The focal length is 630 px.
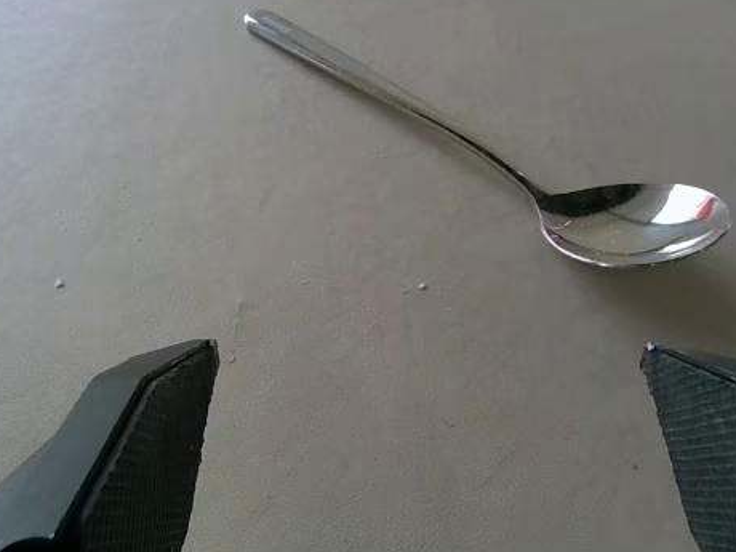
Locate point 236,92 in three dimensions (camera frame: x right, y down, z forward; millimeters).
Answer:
(-42, -59, 205)

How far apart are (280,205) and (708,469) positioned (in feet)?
0.420

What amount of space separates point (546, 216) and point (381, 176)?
0.160ft

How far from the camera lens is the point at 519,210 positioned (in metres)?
0.184

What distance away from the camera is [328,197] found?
183 millimetres

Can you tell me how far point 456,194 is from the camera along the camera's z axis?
187 millimetres

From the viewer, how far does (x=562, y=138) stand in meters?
0.201

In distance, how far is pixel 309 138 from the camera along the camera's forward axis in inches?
7.70

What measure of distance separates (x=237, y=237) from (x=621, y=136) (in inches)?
4.88

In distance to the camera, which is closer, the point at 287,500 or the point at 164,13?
the point at 287,500

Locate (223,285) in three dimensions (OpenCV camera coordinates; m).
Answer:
(-0.037, 0.003, 0.163)

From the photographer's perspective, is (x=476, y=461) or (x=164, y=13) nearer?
(x=476, y=461)

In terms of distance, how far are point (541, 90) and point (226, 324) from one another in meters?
0.131

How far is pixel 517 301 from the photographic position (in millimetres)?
166

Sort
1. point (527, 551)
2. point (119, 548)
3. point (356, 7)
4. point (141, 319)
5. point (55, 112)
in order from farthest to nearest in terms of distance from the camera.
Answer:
1. point (356, 7)
2. point (55, 112)
3. point (141, 319)
4. point (527, 551)
5. point (119, 548)

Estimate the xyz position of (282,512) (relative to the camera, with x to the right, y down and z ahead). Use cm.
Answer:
(-1.8, 4.9, 12.8)

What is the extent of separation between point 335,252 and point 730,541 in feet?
0.383

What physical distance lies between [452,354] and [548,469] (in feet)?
0.116

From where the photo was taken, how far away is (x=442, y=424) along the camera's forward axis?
14.5cm

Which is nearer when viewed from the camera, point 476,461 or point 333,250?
point 476,461

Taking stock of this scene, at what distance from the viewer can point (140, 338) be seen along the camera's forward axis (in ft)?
0.499

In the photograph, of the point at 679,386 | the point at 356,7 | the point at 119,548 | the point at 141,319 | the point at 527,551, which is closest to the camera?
the point at 119,548

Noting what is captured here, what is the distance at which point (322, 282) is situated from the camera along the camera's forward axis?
0.166 m
